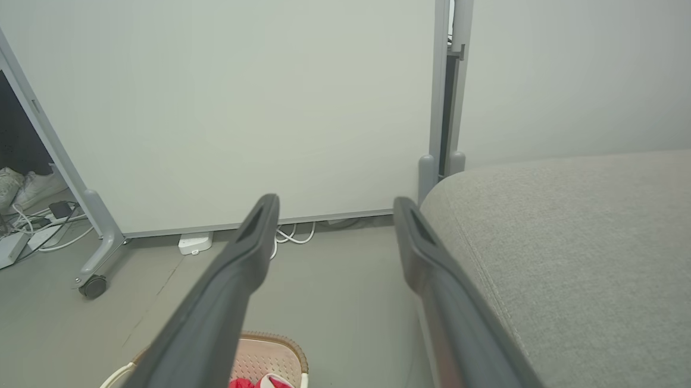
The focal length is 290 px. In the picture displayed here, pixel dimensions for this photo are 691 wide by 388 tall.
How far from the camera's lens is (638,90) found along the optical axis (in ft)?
2.21

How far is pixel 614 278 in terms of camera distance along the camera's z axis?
0.818 ft

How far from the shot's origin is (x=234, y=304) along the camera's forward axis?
0.07 metres

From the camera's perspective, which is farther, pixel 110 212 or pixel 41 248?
pixel 41 248

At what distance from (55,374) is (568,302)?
3.120ft

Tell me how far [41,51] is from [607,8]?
4.095 ft

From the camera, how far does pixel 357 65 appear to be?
64.6 cm

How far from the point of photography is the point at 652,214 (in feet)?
1.00

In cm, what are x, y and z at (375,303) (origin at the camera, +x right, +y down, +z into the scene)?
(6.9, 25.8, 68.6)

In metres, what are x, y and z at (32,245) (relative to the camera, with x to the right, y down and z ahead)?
(-1.169, 0.193, 1.006)

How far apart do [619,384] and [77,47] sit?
1001 millimetres

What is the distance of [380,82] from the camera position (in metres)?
0.67

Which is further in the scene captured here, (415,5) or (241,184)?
(241,184)

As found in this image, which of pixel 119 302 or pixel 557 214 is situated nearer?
pixel 557 214

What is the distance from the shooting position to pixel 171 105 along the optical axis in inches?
26.89

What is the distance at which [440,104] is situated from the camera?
0.70m

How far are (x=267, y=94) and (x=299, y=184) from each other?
0.826 feet

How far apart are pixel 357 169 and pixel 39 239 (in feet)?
4.11

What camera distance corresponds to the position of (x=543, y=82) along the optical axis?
67.0 centimetres

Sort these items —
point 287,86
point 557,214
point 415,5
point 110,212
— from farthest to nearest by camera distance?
point 110,212
point 287,86
point 415,5
point 557,214

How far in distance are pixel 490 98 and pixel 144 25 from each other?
2.599 ft

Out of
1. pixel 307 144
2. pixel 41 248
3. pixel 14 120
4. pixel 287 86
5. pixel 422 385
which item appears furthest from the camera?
pixel 14 120

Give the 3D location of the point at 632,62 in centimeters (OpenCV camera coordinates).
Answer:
(65.8, -30.2, 64.0)
